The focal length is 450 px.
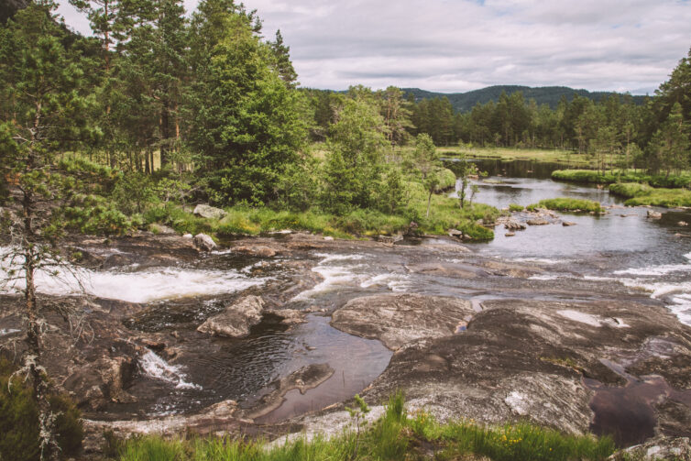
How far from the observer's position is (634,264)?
28242 millimetres

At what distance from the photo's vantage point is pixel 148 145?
47834 mm

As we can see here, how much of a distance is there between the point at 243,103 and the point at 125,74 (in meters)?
14.5

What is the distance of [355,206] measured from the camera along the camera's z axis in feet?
127

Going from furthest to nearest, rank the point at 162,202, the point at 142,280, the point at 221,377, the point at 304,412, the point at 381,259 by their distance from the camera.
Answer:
the point at 162,202 → the point at 381,259 → the point at 142,280 → the point at 221,377 → the point at 304,412

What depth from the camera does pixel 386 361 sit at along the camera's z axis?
45.3ft

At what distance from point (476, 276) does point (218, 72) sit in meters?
27.4

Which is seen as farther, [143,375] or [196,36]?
[196,36]

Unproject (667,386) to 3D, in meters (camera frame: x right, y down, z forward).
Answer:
(8.86, 4.29, 11.56)

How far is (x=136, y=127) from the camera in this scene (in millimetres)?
48274

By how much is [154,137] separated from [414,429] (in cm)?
4840

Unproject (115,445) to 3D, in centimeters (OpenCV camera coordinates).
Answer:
(-365, 346, 745)

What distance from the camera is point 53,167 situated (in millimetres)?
5995

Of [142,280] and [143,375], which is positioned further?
[142,280]

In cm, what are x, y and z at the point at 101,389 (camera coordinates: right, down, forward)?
(-574, 379, 1106)

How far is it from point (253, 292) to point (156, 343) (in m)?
6.05

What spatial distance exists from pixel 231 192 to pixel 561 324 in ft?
97.6

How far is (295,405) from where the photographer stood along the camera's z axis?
11.3 metres

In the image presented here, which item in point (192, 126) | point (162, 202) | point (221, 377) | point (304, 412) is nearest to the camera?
point (304, 412)

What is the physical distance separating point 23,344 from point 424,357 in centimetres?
1063

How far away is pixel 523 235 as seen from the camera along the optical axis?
128ft

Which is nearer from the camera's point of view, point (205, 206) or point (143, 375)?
point (143, 375)

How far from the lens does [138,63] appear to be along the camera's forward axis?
4573 cm
